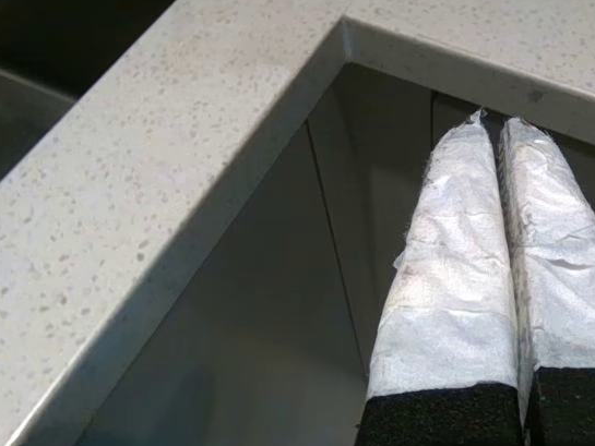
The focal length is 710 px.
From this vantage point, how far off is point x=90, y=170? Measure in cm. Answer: About 39.7 centimeters.
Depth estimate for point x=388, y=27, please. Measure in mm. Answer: About 421 millimeters.
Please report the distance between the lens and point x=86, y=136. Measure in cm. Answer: About 40.8 centimeters.
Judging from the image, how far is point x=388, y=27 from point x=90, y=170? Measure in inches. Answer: About 7.3 inches.
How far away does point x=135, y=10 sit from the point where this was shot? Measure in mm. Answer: About 561 millimeters.
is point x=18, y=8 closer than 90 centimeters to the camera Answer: Yes.
